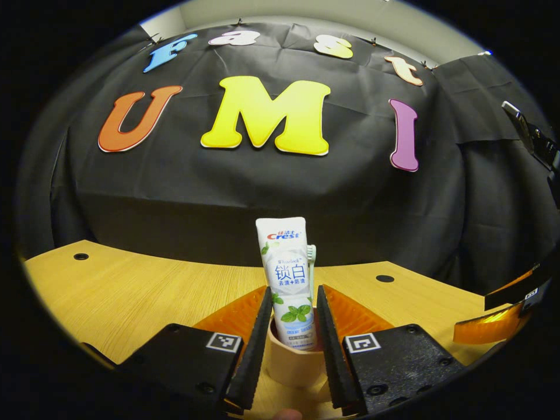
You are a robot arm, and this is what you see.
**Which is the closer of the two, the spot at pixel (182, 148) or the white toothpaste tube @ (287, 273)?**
white toothpaste tube @ (287, 273)

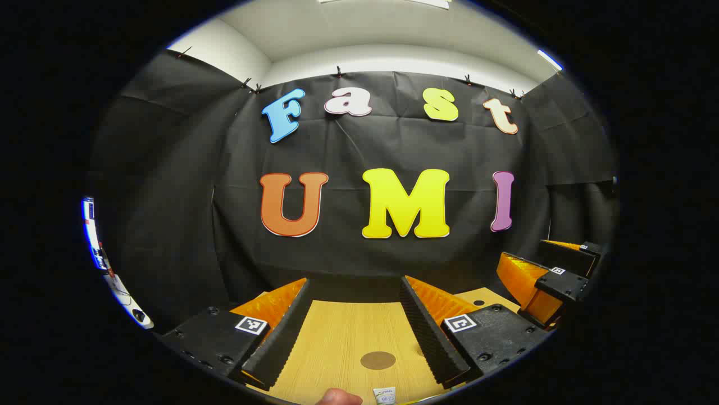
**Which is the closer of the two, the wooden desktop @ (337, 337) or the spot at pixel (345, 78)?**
wooden desktop @ (337, 337)

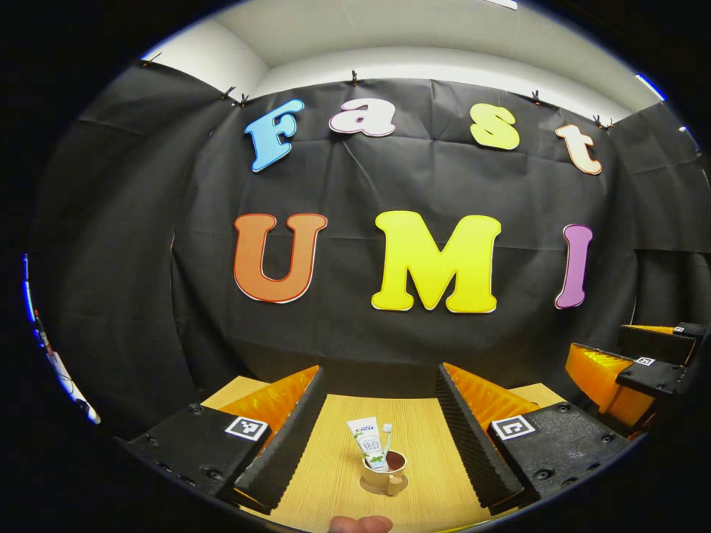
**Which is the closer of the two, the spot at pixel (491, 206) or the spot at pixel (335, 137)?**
spot at pixel (491, 206)

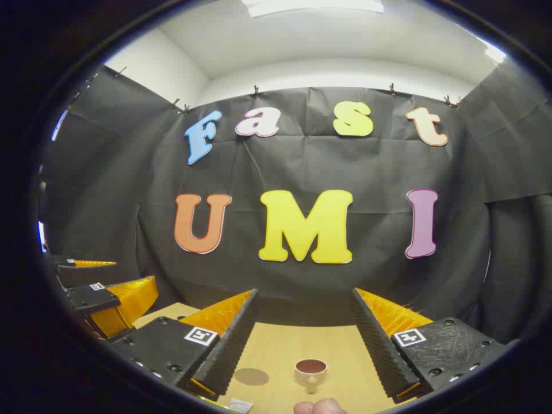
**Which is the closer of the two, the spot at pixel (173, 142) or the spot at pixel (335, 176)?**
spot at pixel (335, 176)

